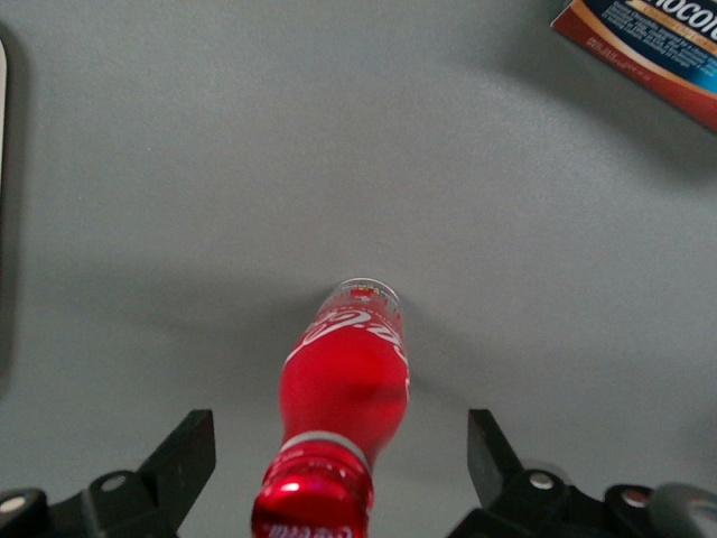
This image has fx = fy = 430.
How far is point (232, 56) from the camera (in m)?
0.263
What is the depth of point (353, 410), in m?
0.136
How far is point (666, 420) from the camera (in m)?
0.288
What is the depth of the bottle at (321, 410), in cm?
14.9
